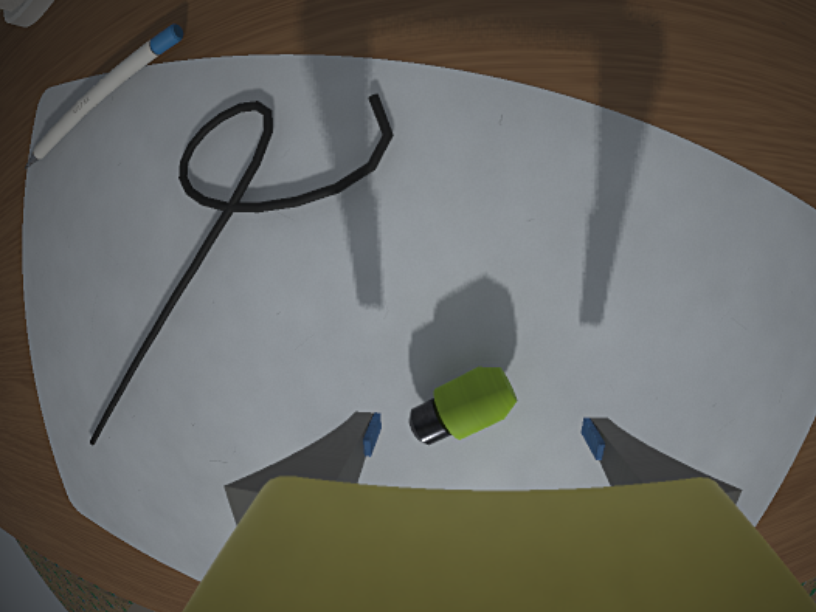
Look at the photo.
### Robot, how far forward along the gripper's axis is the pen from your fingertips?
1.5cm

### Give me the in-plane correction for aiming the gripper at the pen.
17.9cm to the left and 15.1cm up

### Distance from the end of the fingers to the plug, please.
1.0cm

### Please give the three-axis offset from the jaws to the surface at column 306, row 346.
7.0cm to the left, 2.2cm up and 2.2cm forward

### The surface at column 152, row 270 — how much sideways and how much up or down to line up?
14.9cm to the left and 5.7cm up

### Tell me how far into the scene the surface at column 152, row 270 sits, measured from the camera.
14.3cm

